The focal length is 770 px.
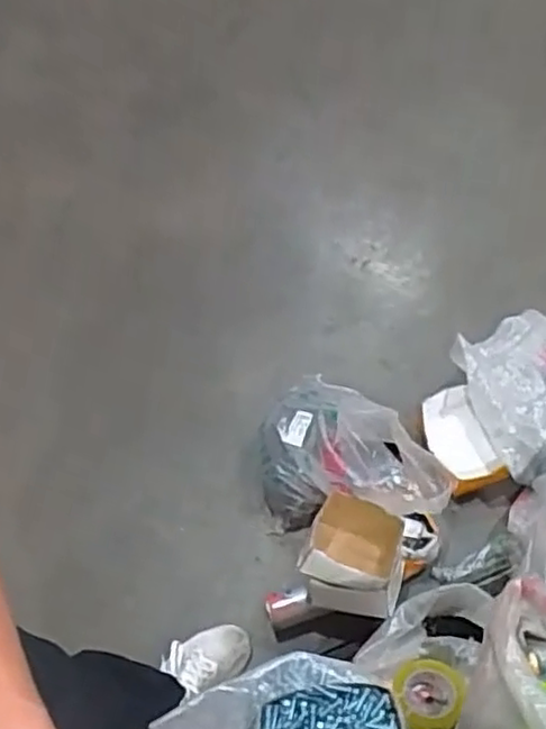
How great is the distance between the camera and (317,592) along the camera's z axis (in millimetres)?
1194

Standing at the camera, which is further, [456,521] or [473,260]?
[473,260]

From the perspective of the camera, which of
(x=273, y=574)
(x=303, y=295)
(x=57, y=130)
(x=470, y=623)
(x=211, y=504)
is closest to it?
(x=470, y=623)

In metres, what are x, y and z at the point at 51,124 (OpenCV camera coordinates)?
(-0.499, -0.522, 2.034)

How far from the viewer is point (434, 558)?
1282mm

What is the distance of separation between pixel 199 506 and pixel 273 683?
0.583 m

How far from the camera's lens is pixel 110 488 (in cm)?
161.0

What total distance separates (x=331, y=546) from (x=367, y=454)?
166 mm

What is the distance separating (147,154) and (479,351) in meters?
0.964

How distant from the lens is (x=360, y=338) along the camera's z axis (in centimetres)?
160.4

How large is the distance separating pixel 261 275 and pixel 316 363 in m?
0.242

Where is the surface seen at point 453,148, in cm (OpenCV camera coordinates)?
(35.6, -39.9, 161.0)

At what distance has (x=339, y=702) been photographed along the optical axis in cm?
88.2

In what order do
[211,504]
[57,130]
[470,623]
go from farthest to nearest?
[57,130] → [211,504] → [470,623]

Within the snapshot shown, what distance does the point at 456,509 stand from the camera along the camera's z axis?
1384mm

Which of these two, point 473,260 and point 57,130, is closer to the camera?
point 473,260

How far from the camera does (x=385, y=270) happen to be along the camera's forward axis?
5.326ft

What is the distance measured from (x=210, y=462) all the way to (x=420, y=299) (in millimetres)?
531

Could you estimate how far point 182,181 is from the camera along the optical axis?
193.6 centimetres

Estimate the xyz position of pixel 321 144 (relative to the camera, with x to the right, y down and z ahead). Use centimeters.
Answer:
(11.5, -44.9, 182.1)

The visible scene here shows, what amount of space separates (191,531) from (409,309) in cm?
61.0

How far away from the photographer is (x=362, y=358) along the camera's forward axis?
1.592m
